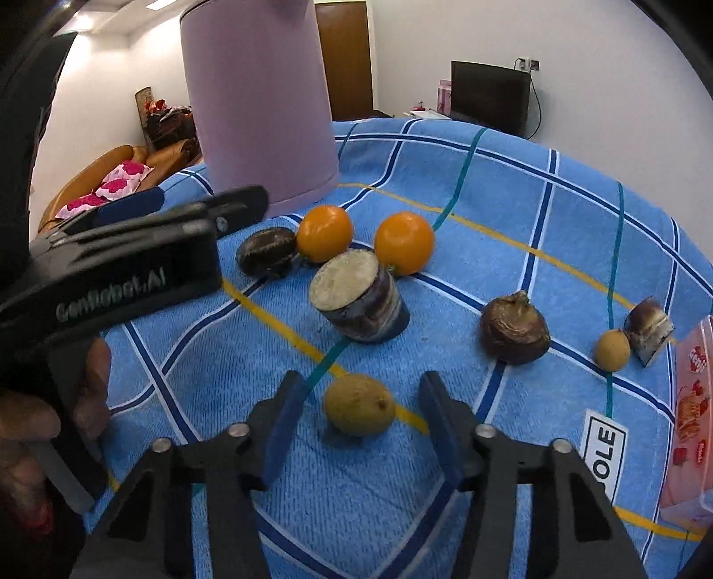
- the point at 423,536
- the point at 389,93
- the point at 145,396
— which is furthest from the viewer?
the point at 389,93

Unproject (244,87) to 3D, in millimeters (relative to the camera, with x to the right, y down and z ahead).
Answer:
(-87, -167, 144)

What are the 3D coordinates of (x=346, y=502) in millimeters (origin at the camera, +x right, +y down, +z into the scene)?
(-5, 79, 90)

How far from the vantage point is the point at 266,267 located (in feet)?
0.53

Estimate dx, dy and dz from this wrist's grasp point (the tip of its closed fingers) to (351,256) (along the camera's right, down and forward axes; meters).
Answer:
(-0.005, -0.060, 0.000)

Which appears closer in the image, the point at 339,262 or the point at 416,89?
the point at 339,262

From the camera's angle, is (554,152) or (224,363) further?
(554,152)

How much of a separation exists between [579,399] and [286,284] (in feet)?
0.62

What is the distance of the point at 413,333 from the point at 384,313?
2.7cm

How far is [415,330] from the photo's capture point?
5.61 inches

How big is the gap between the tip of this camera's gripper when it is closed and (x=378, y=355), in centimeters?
1.6

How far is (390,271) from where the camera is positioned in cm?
15.8

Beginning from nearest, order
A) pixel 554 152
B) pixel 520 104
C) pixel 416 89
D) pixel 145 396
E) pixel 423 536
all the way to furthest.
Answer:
pixel 423 536 → pixel 145 396 → pixel 554 152 → pixel 520 104 → pixel 416 89

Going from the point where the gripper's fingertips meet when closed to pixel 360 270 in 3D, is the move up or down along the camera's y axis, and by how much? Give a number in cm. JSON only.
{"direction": "up", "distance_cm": 5.3}

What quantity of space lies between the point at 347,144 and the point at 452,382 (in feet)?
0.95

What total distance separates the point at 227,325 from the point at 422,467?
13.1cm

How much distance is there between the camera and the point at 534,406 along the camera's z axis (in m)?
0.11

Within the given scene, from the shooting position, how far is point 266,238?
162mm

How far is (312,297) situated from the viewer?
12.5 centimetres

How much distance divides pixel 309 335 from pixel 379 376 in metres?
0.04

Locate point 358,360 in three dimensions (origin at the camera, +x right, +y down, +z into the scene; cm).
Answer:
(-0.1, 2.7, 13.4)

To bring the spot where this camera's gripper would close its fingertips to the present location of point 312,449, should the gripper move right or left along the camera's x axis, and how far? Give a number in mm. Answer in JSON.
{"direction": "left", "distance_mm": 21}

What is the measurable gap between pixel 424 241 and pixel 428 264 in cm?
2.4

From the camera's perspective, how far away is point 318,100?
188 mm

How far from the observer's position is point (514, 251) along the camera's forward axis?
18.0 cm

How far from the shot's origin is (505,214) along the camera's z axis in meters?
0.20

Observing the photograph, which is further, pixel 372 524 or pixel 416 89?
pixel 416 89
